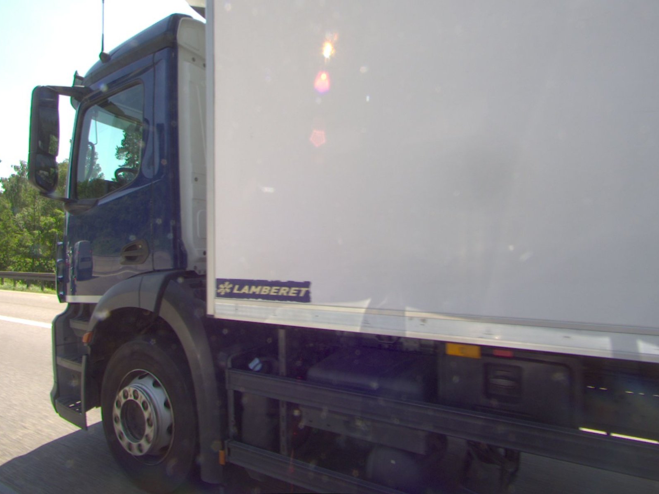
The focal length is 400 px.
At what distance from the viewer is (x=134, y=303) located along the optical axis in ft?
7.85

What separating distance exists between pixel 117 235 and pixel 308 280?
5.46 ft

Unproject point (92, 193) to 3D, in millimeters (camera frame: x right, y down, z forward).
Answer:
(-1738, -375, 2862)

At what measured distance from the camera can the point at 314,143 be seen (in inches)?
67.2

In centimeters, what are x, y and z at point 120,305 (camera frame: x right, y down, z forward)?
(-132, 36, 247)

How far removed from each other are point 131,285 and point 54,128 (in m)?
1.12

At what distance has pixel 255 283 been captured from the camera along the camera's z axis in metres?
1.94

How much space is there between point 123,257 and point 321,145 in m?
1.70

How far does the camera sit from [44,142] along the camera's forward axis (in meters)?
2.55

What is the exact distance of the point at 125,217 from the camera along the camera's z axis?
2.59 metres

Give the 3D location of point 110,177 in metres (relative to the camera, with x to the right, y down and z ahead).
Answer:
(-1.61, -0.49, 2.88)

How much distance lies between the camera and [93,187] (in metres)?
2.90

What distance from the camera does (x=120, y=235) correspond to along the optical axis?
2.66 metres

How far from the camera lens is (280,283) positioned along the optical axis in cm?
183

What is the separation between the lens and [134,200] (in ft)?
8.55
